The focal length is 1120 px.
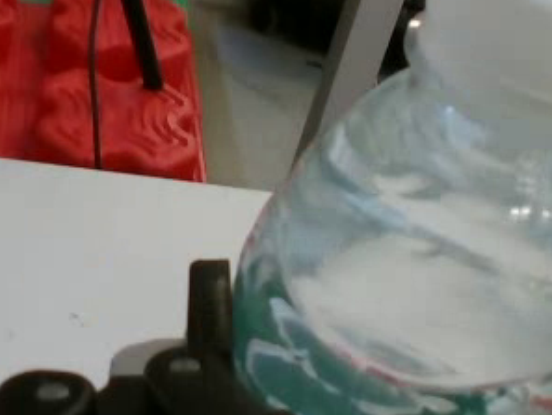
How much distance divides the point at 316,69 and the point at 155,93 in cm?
120.2

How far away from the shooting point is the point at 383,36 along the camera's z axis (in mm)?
1294

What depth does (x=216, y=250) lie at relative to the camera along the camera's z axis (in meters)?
0.645

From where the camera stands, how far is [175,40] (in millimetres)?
947

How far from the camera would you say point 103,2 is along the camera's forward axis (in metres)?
0.958

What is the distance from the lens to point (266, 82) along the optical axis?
1.961 metres

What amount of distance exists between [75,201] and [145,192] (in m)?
0.046

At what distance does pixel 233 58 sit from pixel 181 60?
42.27 inches

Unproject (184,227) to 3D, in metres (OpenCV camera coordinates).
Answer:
(-0.053, 0.012, 0.655)

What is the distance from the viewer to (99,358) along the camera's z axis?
1.827 ft

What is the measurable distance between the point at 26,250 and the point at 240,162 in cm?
115.0

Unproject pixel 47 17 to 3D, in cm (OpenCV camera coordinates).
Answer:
(-20.7, -17.2, 99.7)

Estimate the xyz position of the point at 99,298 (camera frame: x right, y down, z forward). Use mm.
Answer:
(-93, 48, 590)

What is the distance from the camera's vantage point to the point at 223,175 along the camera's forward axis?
170.6 centimetres

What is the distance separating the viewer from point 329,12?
6.558 ft

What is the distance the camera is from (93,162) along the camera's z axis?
2.546 ft
